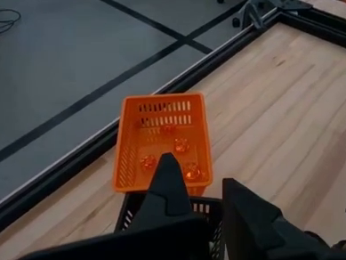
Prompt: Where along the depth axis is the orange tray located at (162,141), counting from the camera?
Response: about 44 cm

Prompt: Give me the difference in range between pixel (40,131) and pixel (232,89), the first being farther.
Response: about 117 cm

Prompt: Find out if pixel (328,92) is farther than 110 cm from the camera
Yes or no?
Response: no

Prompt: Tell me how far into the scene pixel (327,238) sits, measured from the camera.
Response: about 32 cm

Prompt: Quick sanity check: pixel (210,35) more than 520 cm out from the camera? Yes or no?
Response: no

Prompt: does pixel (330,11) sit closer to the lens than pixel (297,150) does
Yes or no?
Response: no

